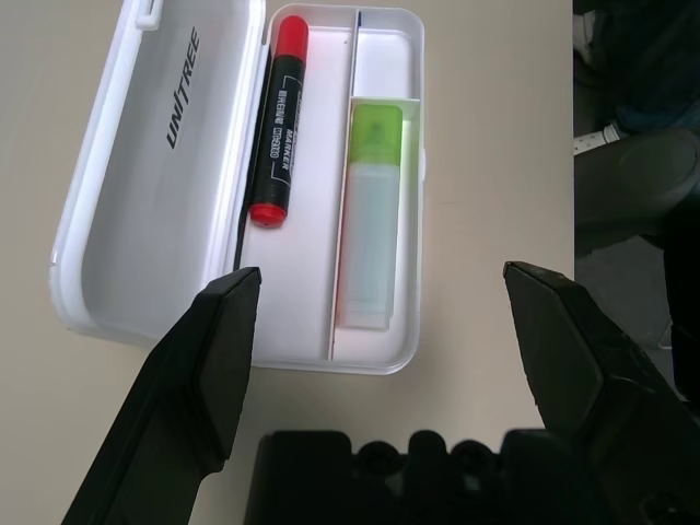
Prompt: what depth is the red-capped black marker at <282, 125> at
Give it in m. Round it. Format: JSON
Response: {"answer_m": 0.21}

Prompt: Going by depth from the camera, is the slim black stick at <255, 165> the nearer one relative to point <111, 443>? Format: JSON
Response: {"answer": false}

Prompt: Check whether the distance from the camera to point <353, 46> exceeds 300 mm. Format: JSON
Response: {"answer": false}

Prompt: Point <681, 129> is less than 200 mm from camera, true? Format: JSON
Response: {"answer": false}

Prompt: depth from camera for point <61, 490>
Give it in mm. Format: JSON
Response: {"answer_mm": 171}

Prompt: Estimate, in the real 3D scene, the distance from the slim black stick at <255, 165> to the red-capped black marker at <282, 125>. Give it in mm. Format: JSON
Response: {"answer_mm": 25}

